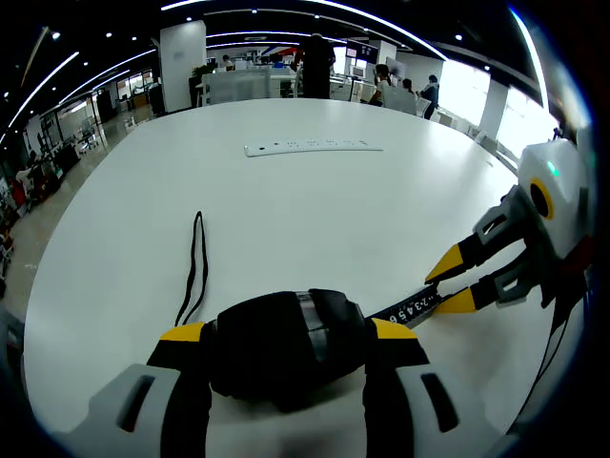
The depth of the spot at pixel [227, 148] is 13.7 inches.
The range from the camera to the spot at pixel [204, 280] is 6.4 inches.
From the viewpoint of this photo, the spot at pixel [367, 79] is 110.2 inches away.
